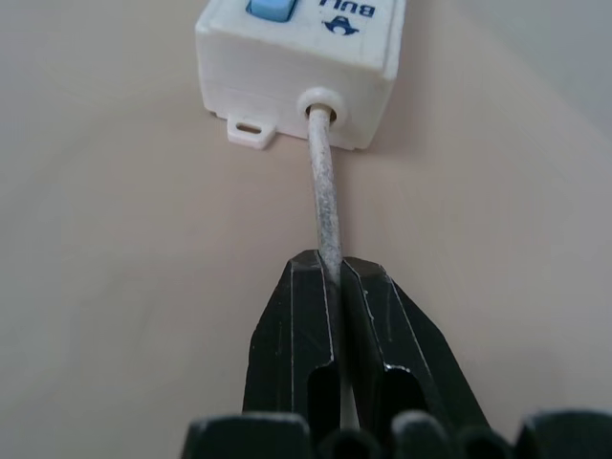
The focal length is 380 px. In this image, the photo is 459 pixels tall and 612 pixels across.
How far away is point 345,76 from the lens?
0.384 ft

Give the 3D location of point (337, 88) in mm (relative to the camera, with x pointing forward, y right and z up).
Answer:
(120, 11, 45)

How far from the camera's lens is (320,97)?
12.1cm

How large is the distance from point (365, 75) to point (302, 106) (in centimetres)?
2.3

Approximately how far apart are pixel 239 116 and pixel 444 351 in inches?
4.20

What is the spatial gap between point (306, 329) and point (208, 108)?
0.328 ft

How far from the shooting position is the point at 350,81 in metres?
0.118

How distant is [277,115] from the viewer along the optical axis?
0.439 feet

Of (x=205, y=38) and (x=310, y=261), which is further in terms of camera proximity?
(x=205, y=38)

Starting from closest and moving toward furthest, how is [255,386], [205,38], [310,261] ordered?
[255,386], [310,261], [205,38]

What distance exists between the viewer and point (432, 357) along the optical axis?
0.207ft

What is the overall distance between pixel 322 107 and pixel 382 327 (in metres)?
0.082

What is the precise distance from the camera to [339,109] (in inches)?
4.86

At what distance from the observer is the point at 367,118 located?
0.128 metres

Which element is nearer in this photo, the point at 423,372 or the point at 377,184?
the point at 423,372

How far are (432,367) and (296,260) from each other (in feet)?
0.117

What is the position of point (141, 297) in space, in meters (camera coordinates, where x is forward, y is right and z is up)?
(0.111, -0.048, -0.020)

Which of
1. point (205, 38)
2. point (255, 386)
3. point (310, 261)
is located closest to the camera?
point (255, 386)

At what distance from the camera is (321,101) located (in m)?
0.122

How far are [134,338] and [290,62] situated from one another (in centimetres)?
9.4

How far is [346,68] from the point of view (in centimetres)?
11.5

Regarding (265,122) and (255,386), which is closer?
(255,386)

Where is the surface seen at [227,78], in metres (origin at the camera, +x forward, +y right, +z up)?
(0.126, -0.025, 0.051)
